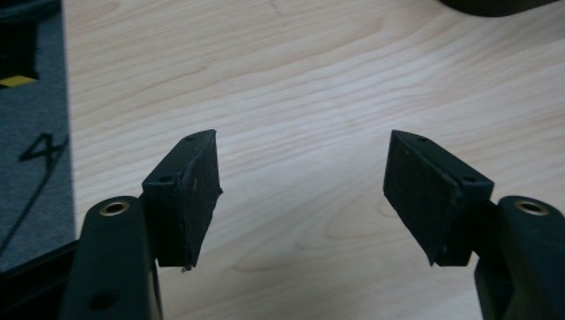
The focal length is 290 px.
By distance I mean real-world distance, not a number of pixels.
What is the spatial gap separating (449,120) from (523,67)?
7.1cm

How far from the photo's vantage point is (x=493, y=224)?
0.224 ft

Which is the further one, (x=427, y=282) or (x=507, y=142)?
(x=507, y=142)

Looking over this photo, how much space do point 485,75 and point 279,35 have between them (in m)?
0.140

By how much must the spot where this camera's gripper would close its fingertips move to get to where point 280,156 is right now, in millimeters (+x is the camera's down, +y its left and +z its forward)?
(-4, 11, 51)

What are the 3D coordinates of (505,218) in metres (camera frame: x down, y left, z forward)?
(0.013, -0.051, 0.065)

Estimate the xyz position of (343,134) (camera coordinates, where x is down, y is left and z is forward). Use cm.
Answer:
(-1.5, -3.5, 16.8)

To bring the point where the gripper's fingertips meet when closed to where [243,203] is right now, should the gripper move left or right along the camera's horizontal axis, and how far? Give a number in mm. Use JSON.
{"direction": "left", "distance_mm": 30}

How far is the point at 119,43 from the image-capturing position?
208 millimetres

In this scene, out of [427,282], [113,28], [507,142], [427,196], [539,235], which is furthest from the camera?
[113,28]

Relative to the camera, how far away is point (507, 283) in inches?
2.43

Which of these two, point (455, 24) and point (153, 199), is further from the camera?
point (455, 24)

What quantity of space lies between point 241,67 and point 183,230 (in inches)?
5.63

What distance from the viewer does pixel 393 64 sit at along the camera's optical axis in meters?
0.191

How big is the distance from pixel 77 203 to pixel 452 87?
229mm

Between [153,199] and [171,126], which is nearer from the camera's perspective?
[153,199]

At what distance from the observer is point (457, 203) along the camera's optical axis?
73 mm

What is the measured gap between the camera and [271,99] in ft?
0.593

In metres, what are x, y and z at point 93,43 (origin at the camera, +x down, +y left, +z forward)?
(-0.085, 0.137, 0.209)

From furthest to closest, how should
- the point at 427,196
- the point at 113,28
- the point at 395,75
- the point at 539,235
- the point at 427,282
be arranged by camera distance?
the point at 113,28 → the point at 395,75 → the point at 427,282 → the point at 427,196 → the point at 539,235

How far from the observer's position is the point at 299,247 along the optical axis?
140mm

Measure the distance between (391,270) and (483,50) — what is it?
6.46 inches

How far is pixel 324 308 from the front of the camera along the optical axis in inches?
5.01

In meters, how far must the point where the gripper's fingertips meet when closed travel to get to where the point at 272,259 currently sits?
0.054

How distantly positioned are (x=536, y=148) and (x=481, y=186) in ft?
0.422

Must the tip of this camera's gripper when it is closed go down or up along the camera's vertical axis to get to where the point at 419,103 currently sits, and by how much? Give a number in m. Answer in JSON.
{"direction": "up", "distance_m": 0.037}

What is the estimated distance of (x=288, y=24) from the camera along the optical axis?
212 mm
